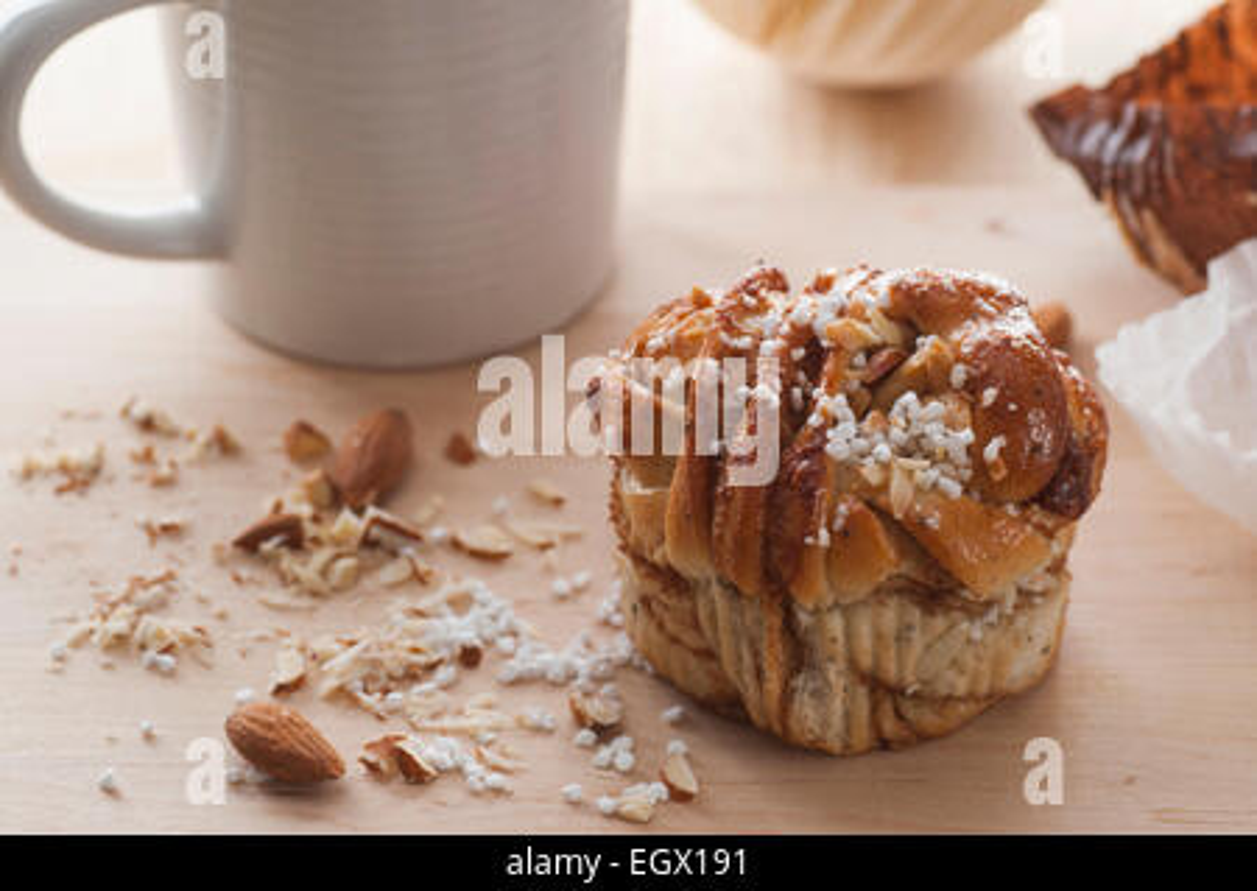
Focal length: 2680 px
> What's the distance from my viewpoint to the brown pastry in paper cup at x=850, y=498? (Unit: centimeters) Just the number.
44.0
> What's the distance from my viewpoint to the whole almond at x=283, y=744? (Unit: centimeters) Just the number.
45.2
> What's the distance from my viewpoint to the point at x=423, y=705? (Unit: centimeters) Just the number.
47.2
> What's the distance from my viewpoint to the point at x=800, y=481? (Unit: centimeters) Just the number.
44.0
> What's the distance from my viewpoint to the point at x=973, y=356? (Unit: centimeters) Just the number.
44.9
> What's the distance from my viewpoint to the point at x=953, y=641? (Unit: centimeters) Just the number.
45.0
